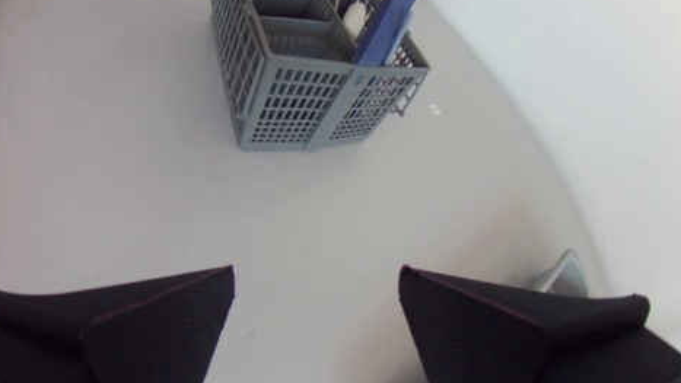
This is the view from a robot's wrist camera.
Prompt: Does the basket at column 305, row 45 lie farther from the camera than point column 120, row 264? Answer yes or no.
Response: Yes.

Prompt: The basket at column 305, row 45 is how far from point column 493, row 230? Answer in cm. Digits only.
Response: 31.1

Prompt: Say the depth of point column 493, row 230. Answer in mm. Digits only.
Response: 389

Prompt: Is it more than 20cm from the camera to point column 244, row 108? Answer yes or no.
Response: Yes.

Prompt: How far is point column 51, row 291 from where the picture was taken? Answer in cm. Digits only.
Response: 16.7

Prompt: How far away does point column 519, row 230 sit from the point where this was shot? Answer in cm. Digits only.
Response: 41.7

